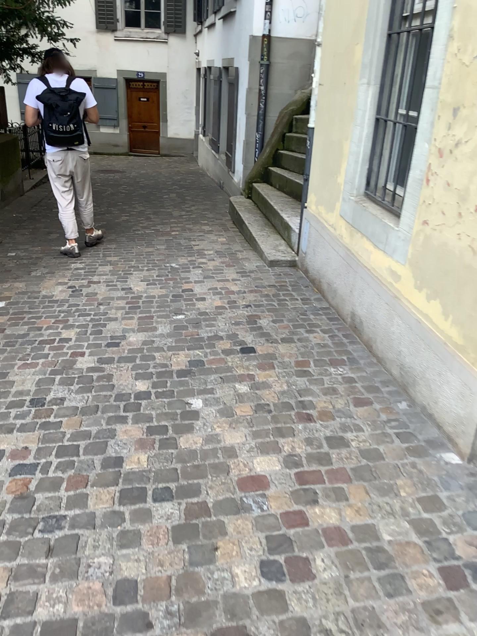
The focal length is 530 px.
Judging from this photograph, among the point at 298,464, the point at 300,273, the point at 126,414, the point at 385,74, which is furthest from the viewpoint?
the point at 300,273

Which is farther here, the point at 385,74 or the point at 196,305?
the point at 196,305

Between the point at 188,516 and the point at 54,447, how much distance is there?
720 millimetres

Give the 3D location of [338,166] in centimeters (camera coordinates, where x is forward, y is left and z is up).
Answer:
(372, -71, 102)

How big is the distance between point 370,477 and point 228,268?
9.24 ft

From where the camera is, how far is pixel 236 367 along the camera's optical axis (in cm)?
286

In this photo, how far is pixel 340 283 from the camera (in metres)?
3.49

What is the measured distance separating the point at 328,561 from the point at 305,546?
3.5 inches

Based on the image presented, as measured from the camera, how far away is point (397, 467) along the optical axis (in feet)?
6.80

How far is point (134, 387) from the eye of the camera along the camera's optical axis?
8.77 ft

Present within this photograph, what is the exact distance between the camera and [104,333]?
10.8ft

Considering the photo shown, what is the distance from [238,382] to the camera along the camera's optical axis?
107 inches

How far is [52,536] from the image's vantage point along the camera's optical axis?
1752mm

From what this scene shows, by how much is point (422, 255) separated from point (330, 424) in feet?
2.85

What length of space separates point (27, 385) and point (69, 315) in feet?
3.06

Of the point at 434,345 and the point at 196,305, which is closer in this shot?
the point at 434,345

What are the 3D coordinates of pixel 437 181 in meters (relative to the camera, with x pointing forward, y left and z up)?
(2.25, -0.85, 0.55)

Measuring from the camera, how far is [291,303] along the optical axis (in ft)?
12.3

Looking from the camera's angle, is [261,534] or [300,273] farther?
[300,273]

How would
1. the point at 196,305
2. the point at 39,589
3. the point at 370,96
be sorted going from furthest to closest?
the point at 196,305 → the point at 370,96 → the point at 39,589

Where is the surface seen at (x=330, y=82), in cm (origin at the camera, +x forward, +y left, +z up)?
(363, -64, 158)

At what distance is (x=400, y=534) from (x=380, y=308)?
1359 millimetres

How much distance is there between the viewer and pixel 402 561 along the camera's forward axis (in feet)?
5.40
